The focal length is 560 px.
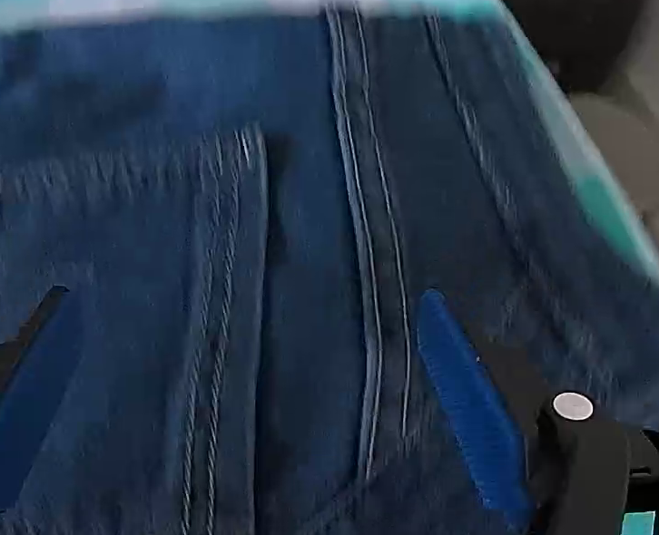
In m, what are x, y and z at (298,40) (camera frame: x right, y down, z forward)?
(-0.010, -0.079, 0.184)

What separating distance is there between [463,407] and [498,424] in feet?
0.047

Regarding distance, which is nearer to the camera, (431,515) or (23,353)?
(23,353)

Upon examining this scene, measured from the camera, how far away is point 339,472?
13.9cm

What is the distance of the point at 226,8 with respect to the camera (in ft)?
0.819

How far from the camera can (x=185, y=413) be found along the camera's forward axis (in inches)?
5.56

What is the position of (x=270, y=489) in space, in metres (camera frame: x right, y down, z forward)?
(-0.013, 0.058, 0.136)

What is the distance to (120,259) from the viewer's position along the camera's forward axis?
0.523 ft

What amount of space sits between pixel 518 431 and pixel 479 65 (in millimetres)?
159

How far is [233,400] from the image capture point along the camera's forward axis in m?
0.144

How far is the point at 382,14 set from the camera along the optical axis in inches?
7.61

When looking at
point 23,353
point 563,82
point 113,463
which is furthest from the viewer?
point 563,82

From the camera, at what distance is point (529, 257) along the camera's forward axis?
6.65 inches

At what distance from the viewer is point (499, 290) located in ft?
0.533

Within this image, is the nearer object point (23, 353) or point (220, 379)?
point (23, 353)

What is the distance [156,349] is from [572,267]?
0.421 feet

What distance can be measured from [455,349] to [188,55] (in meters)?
0.144
